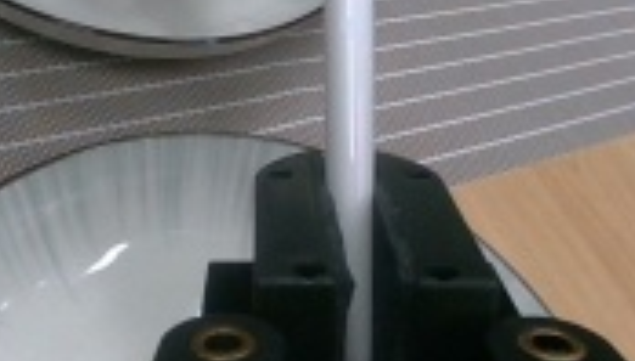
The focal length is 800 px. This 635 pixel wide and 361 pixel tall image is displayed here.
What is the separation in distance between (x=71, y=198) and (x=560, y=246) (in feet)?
0.581

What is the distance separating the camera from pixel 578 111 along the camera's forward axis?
1.092 ft

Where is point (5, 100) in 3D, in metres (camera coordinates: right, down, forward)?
(-0.093, -0.024, 0.231)

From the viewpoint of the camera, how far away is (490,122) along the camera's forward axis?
0.308m

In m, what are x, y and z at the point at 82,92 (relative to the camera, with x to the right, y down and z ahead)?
(-0.073, -0.027, 0.243)

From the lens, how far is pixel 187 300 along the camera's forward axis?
0.652ft

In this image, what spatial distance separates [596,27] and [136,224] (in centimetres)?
26.1

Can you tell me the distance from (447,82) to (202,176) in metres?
0.141

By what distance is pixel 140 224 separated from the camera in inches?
7.67

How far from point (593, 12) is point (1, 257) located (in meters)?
0.302

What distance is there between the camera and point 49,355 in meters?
0.178

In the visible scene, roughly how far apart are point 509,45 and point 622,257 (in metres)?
0.101

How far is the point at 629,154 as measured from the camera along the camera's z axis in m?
0.330

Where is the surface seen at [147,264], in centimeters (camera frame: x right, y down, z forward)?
(-4.3, 2.1, 19.7)

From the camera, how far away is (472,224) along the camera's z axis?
27.5 centimetres

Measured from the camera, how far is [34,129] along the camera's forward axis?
0.229 m

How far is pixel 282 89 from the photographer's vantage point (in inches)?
10.86
